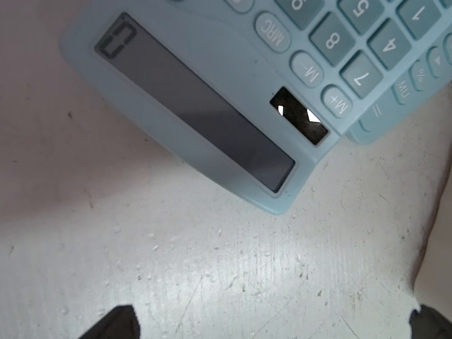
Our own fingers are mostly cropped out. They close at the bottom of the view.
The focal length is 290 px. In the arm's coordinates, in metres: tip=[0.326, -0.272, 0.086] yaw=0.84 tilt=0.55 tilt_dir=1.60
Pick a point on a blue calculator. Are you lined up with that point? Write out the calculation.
Blue calculator: pixel (276, 22)
Where the gripper would land: (216, 244)
Offset right in the picture ≈ 0.015 m
Offset up in the picture ≈ 0.098 m
Picture right, in the arm's axes = (cos(yaw), sin(yaw)) = (cos(0.84), sin(0.84)) = (0.667, 0.745)
Picture up, in the arm's axes = (-sin(yaw), cos(yaw)) = (-0.745, 0.667)
Move = offset right × picture right + offset up × picture up = 0.015 × (0.667, 0.745) + 0.098 × (-0.745, 0.667) = (-0.063, 0.077) m
Goal = tip + move = (0.326, -0.272) + (-0.063, 0.077) = (0.263, -0.195) m
Distance to move = √((-0.063)² + 0.077²) = 0.099 m
Lined up (within 0.02 m)? 0.099 ≥ 0.02, so no
